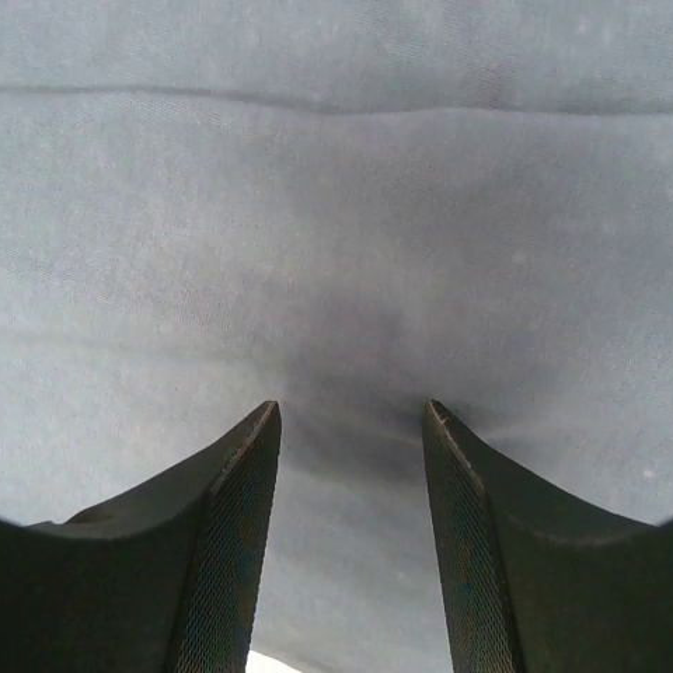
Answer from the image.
### What forward distance along the gripper's pointing direction separates the fingertips from the fabric at pixel (x=518, y=211)?
0.027 m

### Estimate the left/right move needed to align the gripper with the fabric at pixel (x=518, y=211).
0.040 m right

